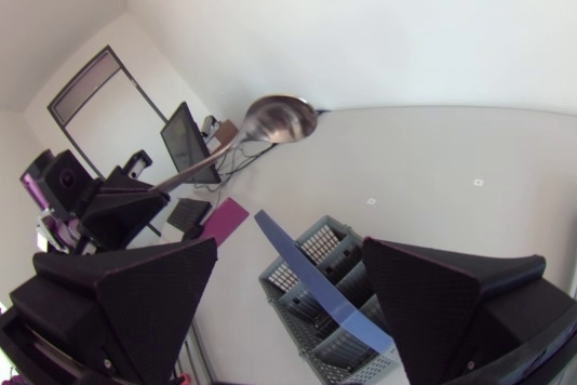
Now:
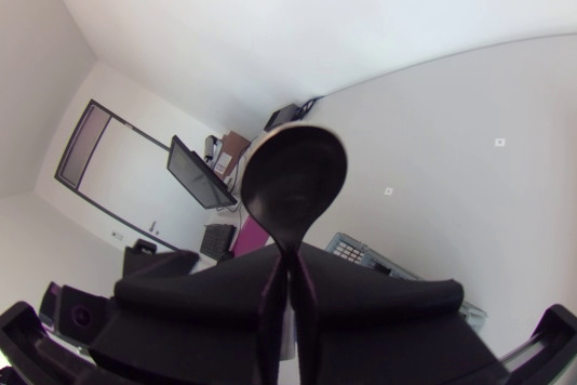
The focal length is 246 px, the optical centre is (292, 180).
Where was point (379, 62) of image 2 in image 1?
[391, 94]
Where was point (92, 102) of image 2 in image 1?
[107, 48]
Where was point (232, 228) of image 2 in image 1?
[208, 206]
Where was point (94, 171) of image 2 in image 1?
[86, 114]
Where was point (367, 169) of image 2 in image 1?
[356, 179]
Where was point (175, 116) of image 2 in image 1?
[180, 88]
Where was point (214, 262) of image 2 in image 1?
[180, 234]
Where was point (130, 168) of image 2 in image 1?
[121, 123]
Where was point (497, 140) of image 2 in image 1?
[476, 180]
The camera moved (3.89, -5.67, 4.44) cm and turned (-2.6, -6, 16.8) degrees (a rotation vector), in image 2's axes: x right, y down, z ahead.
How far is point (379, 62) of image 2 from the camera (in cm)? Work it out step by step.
Match in image 1: (391, 94)
Lens distortion: too large to triangulate
Depth by eye: about 64.0 cm
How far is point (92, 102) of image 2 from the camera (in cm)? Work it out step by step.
Match in image 1: (107, 48)
Lens distortion: too large to triangulate
Depth by eye: about 207.0 cm
